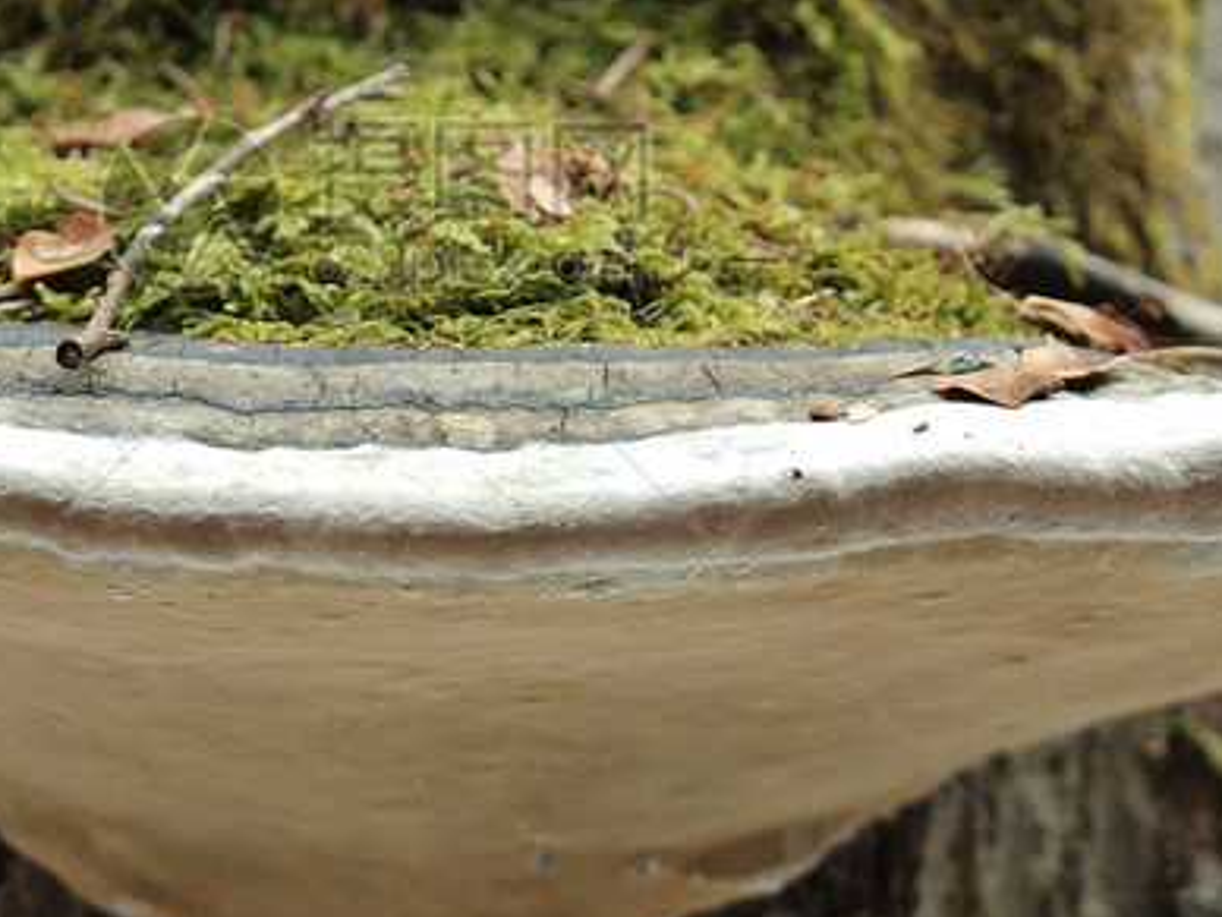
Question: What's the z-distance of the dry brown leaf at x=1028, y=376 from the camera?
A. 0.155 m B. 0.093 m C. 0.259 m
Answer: C.

